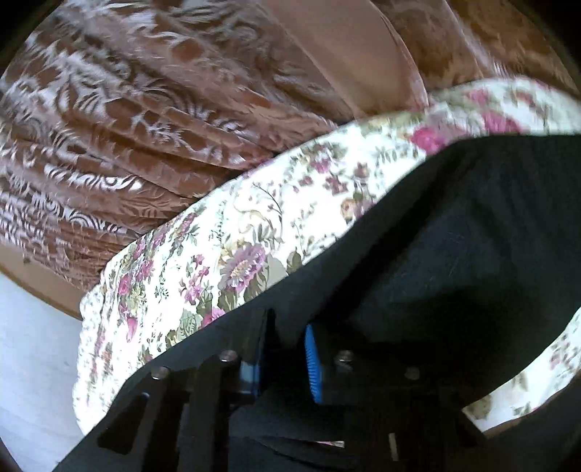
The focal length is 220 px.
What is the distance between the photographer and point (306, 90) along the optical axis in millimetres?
257

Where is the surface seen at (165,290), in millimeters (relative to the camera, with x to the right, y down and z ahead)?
(-179, 55, 294)

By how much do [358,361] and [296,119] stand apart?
278 mm

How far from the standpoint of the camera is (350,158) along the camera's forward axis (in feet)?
0.704

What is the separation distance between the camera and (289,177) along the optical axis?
249 millimetres

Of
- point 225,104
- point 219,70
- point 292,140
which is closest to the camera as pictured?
point 219,70

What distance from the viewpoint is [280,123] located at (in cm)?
26.6

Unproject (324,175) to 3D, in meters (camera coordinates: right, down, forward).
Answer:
(0.040, -0.082, 0.223)

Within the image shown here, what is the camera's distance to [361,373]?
2.50 inches

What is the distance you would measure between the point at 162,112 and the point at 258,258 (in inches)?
9.90

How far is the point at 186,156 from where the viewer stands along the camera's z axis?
0.312 meters

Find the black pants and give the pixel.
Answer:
[453,236]

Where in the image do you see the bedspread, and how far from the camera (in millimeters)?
(236, 236), 256 millimeters

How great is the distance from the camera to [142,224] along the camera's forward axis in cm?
45.4

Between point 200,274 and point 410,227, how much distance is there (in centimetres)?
23.3

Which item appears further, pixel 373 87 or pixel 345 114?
pixel 345 114

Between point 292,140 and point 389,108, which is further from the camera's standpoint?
point 292,140

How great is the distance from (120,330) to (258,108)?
18.84 inches

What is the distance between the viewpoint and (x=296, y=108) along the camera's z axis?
24.3cm
